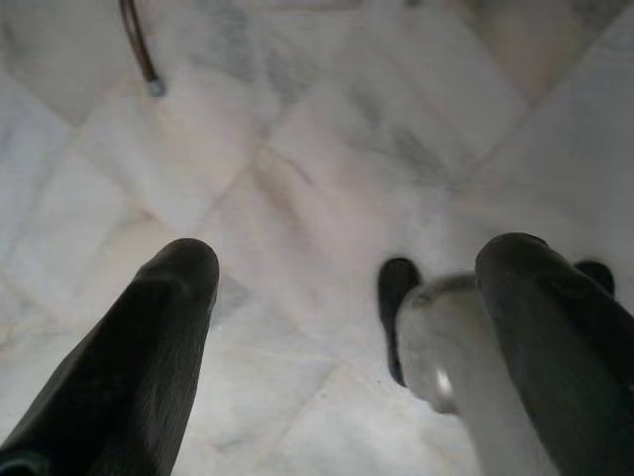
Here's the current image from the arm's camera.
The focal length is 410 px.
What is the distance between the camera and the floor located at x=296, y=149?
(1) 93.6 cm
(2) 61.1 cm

2

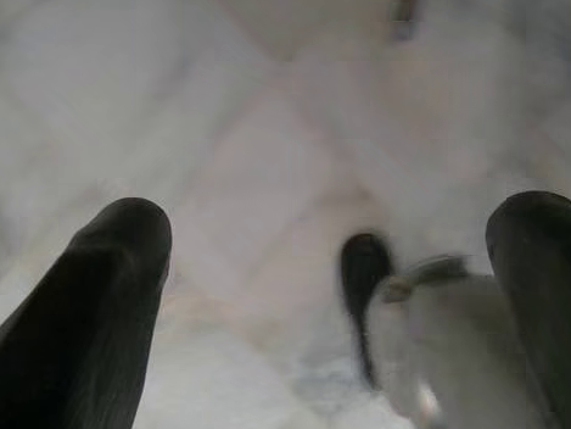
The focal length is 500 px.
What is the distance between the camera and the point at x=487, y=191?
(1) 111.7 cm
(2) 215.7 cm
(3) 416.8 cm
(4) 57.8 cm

4

